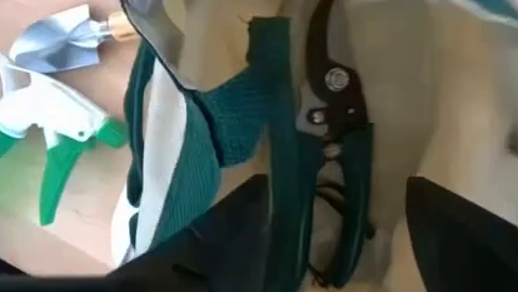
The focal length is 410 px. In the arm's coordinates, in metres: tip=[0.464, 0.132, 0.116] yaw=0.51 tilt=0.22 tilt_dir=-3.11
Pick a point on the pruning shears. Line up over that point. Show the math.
Pruning shears: pixel (332, 117)
Going straight down, the gripper lands at: (367, 103)
Offset right in the picture ≈ -0.019 m
Offset up in the picture ≈ -0.008 m
Picture right, in the arm's axes = (cos(yaw), sin(yaw)) = (cos(0.51), sin(0.51)) = (0.873, 0.488)
Picture up, in the arm's axes = (-sin(yaw), cos(yaw)) = (-0.488, 0.873)
Move = offset right × picture right + offset up × picture up = -0.019 × (0.873, 0.488) + (-0.008) × (-0.488, 0.873) = (-0.013, -0.016) m
New position = tip + move = (0.464, 0.132) + (-0.013, -0.016) = (0.451, 0.116) m
Length of the move = √((-0.013)² + (-0.016)²) = 0.021 m
Already lined up (within 0.02 m)? 0.021 ≥ 0.02, so no
